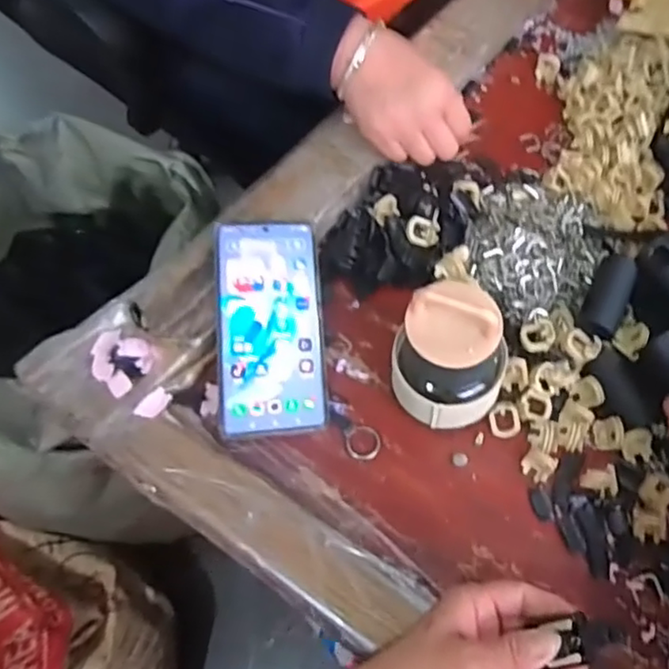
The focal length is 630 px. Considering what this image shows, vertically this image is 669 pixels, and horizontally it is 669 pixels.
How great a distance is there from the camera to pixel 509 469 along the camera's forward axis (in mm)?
448

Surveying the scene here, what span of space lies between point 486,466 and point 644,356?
0.461 feet

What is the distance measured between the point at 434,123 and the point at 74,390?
1.103 feet

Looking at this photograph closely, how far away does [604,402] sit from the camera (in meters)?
0.443

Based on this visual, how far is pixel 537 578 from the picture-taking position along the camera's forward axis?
16.41 inches

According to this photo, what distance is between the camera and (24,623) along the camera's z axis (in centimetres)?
77.9

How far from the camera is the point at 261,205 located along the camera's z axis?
54.0 cm

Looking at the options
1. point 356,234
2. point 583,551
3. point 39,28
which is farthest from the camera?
point 39,28

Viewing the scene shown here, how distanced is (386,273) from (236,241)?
12.1 cm

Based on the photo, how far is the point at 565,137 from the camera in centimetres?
57.9

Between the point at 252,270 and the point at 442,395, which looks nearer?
the point at 442,395

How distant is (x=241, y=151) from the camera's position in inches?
34.23

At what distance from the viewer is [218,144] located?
87.6 centimetres

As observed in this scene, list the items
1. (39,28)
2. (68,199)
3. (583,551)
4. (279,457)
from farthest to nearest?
1. (39,28)
2. (68,199)
3. (279,457)
4. (583,551)

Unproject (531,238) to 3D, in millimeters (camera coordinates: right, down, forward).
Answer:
(166, -80, 506)

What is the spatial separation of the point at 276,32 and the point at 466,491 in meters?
0.382

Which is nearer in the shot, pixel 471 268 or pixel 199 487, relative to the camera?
pixel 199 487

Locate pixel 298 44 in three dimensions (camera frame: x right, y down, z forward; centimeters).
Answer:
(-2.6, -22.8, 49.7)

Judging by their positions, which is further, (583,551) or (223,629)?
(223,629)

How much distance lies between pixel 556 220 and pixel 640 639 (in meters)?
0.320

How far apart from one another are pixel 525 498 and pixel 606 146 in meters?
0.332

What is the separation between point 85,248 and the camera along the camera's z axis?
3.035 ft

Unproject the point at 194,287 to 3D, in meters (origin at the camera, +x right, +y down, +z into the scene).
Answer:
(-0.103, -0.037, 0.509)
